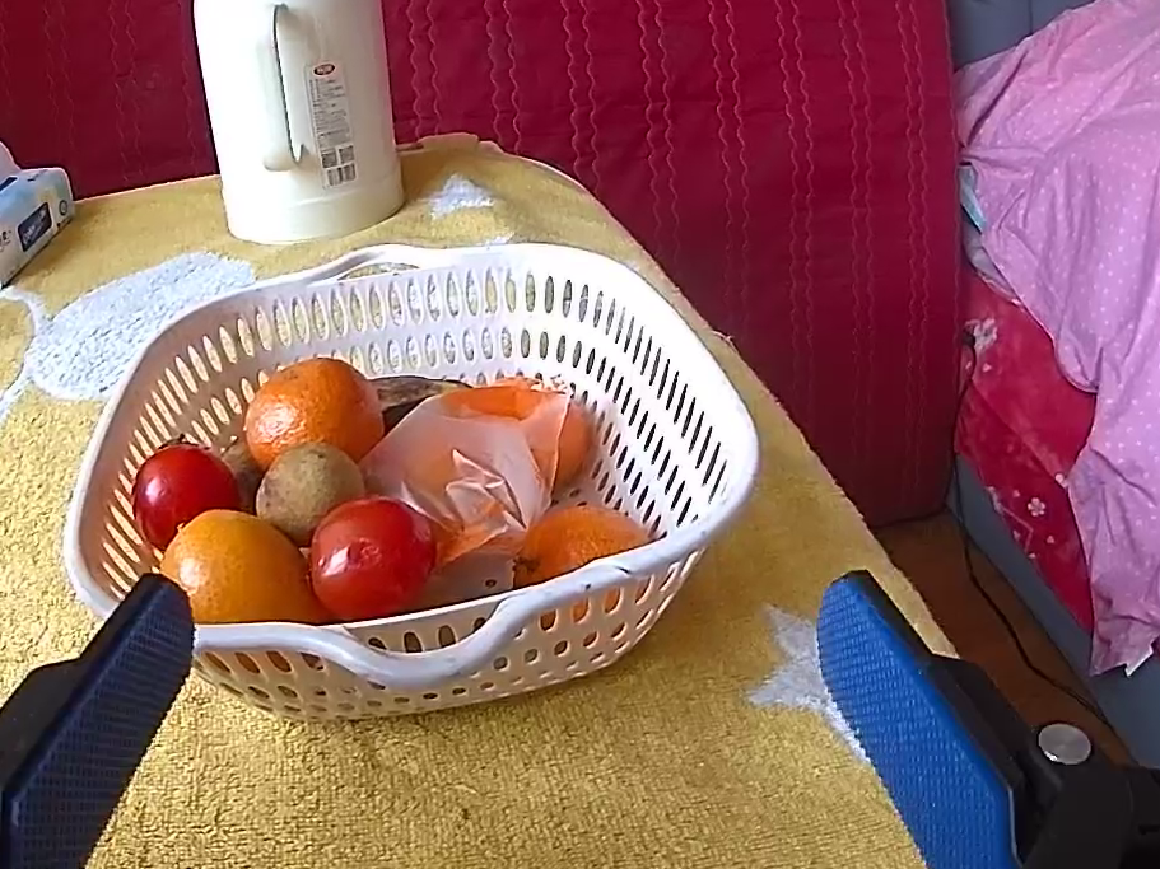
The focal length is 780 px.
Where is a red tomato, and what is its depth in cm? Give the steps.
Location: (376, 549)
Edge pixels: (310, 564), (435, 550)
Span in pixels = √((435 − 310)² + (564 − 550)²) = 126 px
True span ≈ 2.8 cm
Distance from the camera = focal length × true span ÷ span in pixels = 780 × 2.8 ÷ 126 = 17.3 cm
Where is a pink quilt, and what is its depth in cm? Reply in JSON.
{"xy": [1096, 146], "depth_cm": 83.9}
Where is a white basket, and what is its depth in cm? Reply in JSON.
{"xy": [672, 456], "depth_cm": 21.3}
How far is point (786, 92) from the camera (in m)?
0.979
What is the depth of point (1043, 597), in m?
0.880
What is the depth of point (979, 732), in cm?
6.8
